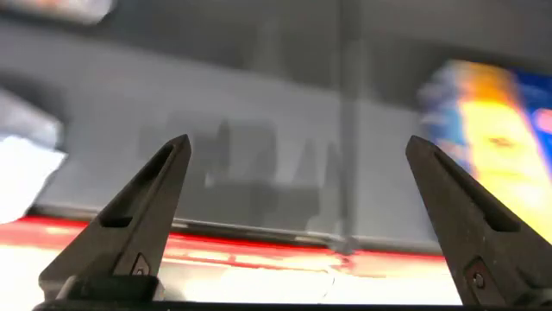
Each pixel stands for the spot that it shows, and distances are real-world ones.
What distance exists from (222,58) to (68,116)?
13.0 centimetres

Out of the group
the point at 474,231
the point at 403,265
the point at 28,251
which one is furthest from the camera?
the point at 403,265

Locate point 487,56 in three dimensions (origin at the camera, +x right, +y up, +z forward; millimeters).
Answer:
(238, 111, 312)

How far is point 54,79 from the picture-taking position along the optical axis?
219mm

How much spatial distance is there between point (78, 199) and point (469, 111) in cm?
30.3

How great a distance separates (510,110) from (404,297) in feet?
0.58

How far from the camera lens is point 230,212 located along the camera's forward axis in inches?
8.41

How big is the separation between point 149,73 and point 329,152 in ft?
0.54

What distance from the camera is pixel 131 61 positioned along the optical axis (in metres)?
0.23

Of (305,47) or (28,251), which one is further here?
(305,47)

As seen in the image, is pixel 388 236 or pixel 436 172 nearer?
pixel 436 172

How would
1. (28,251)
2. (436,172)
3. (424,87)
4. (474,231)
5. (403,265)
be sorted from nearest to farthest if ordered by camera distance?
(474,231) < (436,172) < (28,251) < (403,265) < (424,87)

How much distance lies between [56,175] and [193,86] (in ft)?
0.39

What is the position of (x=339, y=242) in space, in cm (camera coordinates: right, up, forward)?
(5.2, -7.0, 22.7)

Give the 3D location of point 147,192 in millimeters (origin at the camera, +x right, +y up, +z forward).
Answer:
(-40, -12, 89)

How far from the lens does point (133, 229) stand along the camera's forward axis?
0.08 m

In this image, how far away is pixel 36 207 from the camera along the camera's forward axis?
0.628 feet

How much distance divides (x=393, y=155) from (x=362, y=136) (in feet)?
0.11

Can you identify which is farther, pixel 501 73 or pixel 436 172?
pixel 501 73

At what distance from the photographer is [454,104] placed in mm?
235

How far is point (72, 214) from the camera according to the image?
19.5 cm

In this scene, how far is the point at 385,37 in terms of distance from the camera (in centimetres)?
29.6

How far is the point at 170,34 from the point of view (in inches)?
9.84
